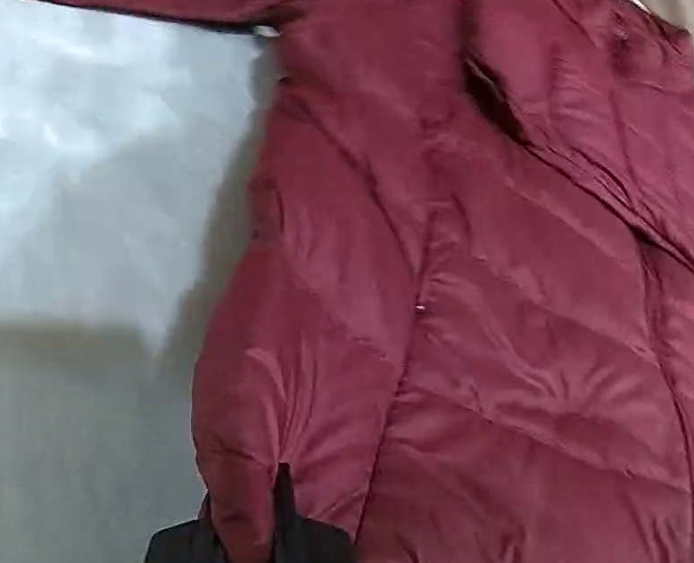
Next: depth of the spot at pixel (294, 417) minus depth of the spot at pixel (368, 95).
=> -9.3cm.
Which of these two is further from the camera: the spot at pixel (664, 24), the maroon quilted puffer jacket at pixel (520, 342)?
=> The spot at pixel (664, 24).
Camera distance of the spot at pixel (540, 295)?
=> 22.5cm.
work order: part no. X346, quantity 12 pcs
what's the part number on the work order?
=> part no. X346
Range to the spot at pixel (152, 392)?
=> 16.2cm.
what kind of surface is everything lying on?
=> it's on a smooth, pale grey surface.
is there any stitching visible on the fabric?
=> yes, there are stitched seams running across it.
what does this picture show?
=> a maroon quilted puffer jacket spread out on a pale surface, with black gripper fingers at the bottom edge.
